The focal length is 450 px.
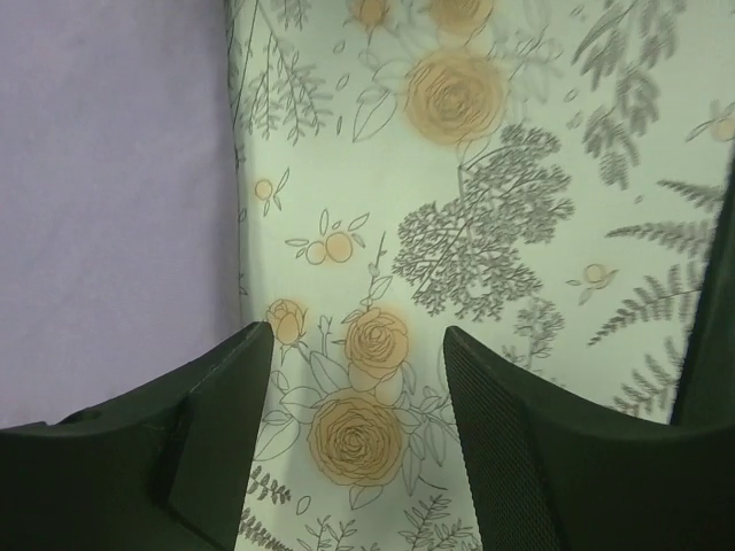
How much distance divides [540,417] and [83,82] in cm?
23.8

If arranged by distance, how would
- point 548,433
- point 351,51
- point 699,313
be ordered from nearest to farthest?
point 548,433
point 699,313
point 351,51

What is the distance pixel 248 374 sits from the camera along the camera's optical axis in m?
0.122

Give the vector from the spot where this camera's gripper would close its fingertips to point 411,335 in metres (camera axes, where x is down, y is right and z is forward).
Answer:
(0.005, 0.023, 0.034)

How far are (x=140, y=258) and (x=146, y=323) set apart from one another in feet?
0.095

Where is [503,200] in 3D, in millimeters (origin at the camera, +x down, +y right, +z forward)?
(-32, 58, 180)

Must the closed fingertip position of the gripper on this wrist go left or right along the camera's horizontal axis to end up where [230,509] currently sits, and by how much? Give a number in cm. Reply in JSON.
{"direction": "left", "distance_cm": 2.9}

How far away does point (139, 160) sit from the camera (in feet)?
0.667

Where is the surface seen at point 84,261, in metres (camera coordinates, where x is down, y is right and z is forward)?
(-0.009, -0.126, 0.205)

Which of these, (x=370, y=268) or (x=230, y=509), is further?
(x=370, y=268)

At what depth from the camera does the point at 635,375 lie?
17.1 centimetres

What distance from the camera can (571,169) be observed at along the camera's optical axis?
0.177m

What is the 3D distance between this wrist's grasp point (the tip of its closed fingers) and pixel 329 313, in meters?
0.041

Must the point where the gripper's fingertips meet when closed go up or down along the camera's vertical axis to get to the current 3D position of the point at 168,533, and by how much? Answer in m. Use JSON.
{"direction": "down", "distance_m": 0.024}

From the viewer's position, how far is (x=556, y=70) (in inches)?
7.07

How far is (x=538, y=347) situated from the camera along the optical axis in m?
0.177

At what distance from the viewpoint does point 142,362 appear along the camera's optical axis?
7.85 inches

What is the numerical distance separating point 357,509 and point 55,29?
0.258m

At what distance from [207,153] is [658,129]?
186mm

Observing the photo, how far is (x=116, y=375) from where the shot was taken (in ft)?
0.659

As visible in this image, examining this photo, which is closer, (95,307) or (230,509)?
(230,509)

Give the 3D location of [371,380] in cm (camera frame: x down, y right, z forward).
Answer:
(4.1, 0.5, 18.5)

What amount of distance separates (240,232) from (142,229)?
1.83 inches

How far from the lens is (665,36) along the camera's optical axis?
0.174 metres

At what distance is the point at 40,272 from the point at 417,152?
0.181m

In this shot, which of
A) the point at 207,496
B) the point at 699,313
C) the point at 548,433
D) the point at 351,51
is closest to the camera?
the point at 548,433

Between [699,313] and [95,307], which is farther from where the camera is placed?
[95,307]
